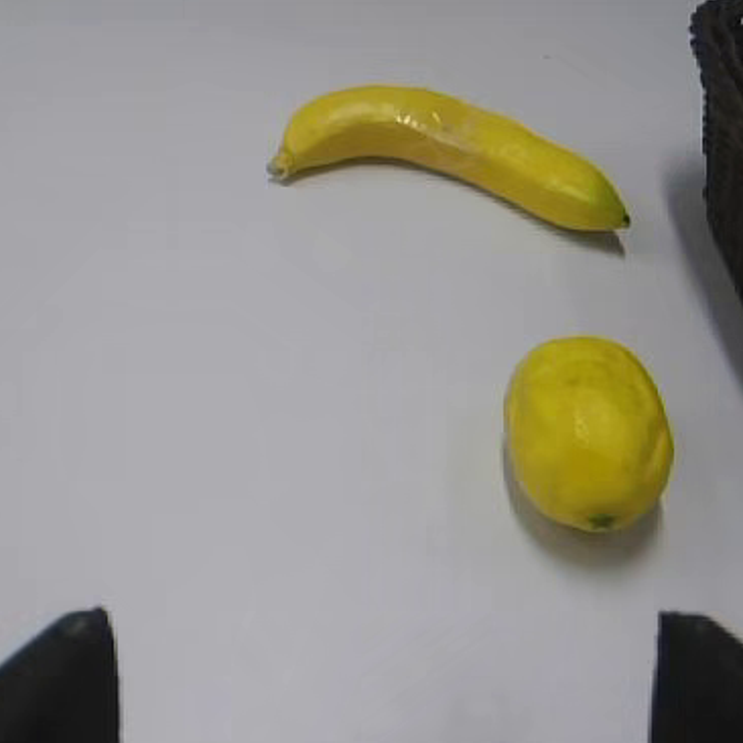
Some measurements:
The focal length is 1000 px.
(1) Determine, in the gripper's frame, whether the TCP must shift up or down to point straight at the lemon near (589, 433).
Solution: Down
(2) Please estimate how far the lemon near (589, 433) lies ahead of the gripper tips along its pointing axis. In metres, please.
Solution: About 0.212 metres
